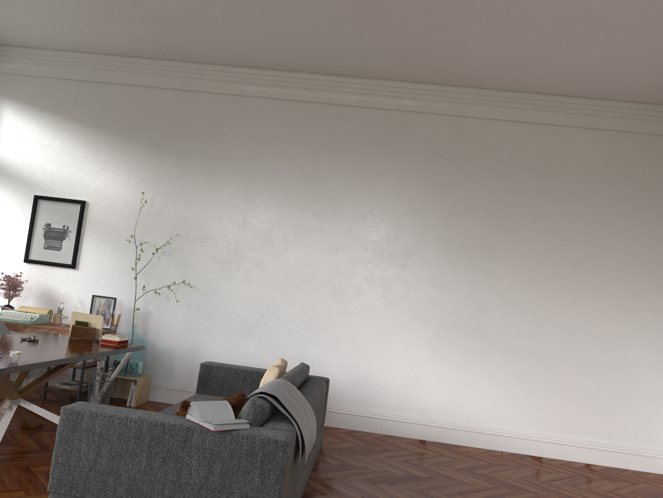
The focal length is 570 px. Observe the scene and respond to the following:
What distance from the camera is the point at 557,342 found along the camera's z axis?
629cm

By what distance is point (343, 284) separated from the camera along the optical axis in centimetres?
652

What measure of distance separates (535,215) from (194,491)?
4.87 metres

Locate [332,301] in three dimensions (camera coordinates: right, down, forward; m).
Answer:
(0.01, 0.45, 6.52)

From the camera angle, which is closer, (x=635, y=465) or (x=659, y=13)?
(x=659, y=13)

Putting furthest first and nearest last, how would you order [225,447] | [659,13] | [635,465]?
[635,465] > [659,13] > [225,447]

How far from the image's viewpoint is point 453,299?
6413 mm

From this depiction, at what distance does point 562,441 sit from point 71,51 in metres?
7.26

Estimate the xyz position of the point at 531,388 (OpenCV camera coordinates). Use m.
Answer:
(2.18, 1.39, 6.27)

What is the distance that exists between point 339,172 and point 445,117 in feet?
4.47

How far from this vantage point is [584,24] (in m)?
4.93

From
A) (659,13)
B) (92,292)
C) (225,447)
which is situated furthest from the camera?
(92,292)

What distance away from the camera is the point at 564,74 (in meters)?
5.94

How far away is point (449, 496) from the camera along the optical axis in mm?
4420

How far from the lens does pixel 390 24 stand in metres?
5.36

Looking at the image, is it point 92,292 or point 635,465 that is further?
point 92,292

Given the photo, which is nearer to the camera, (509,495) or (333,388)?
(509,495)

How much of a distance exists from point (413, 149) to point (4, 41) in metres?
5.08

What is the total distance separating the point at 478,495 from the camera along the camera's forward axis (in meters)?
4.53

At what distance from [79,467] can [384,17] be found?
14.4ft

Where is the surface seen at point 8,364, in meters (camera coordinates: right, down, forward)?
(-1.97, 0.62, 3.50)

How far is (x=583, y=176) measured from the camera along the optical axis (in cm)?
641

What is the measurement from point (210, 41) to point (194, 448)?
4.69m
